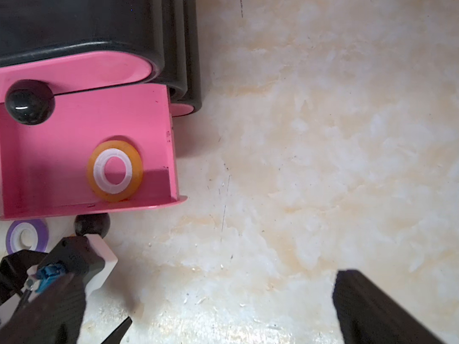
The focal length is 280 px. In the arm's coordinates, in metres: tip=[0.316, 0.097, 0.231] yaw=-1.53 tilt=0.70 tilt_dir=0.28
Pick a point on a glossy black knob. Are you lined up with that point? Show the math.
Glossy black knob: pixel (30, 97)
Going straight down, the gripper lands at: (246, 230)
Offset right in the picture ≈ -0.137 m
Offset up in the picture ≈ 0.094 m
Picture right, in the arm's axes = (cos(yaw), sin(yaw)) = (cos(-1.53), sin(-1.53)) = (0.041, -0.999)
Picture up, in the arm's axes = (-sin(yaw), cos(yaw)) = (0.999, 0.041)
Move = offset right * picture right + offset up * picture up = -0.137 * (0.041, -0.999) + 0.094 * (0.999, 0.041) = (0.088, 0.141) m
New position = tip + move = (0.316, 0.097) + (0.088, 0.141) = (0.404, 0.238) m
Length of the move = sqrt(0.088^2 + 0.141^2) = 0.166 m
Lined up (within 0.02 m)? 0.166 >= 0.02, so no
